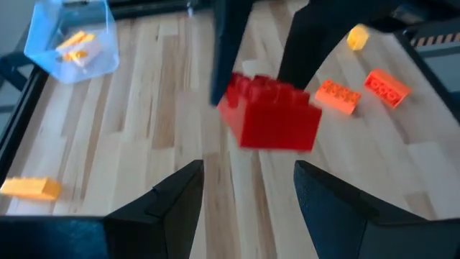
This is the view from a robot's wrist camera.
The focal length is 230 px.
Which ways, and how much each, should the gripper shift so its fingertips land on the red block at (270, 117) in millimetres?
right by 5 mm / up by 29 mm / back by 8 mm
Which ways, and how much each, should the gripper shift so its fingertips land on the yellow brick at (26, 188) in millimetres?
left by 302 mm / down by 131 mm / forward by 182 mm
